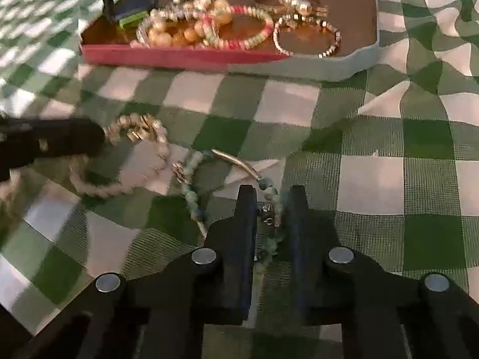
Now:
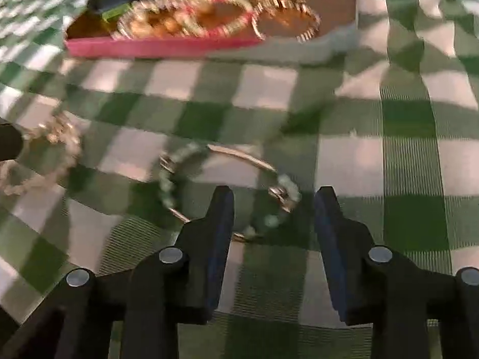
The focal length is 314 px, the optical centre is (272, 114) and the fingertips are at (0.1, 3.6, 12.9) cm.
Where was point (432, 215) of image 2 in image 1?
[449, 234]
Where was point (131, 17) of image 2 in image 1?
[149, 25]
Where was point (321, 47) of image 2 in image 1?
[342, 64]
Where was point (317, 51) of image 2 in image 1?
[338, 69]
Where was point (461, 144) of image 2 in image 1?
[478, 165]
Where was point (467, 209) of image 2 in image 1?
out of view
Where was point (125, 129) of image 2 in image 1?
[144, 140]
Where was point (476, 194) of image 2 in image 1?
out of view
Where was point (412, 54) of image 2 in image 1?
[431, 74]
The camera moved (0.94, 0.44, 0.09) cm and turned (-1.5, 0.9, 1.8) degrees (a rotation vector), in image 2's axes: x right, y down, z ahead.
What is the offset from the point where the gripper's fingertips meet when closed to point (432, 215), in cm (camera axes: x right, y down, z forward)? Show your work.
In image 1: (449, 234)
Lens distortion: too large to triangulate
Depth ≈ 11.3 cm
Right of the camera ≈ 6.6 cm
Down from the camera ≈ 4.2 cm
From the fingertips = (right, down, depth) - fingertips = (6.6, 4.2, 11.3) - (0.1, 3.6, 12.9) = (6.5, 0.6, -1.6) cm
Between the fingers? no
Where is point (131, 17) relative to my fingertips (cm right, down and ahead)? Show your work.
In image 1: (149, 25)
Lens distortion: too large to triangulate
Depth ≈ 23.5 cm
Right of the camera ≈ -11.8 cm
Down from the camera ≈ -8.1 cm
From the fingertips = (right, down, depth) - fingertips = (-11.8, -8.1, 23.5) - (0.1, 3.6, 12.9) = (-11.9, -11.7, 10.6) cm
Between the fingers? no
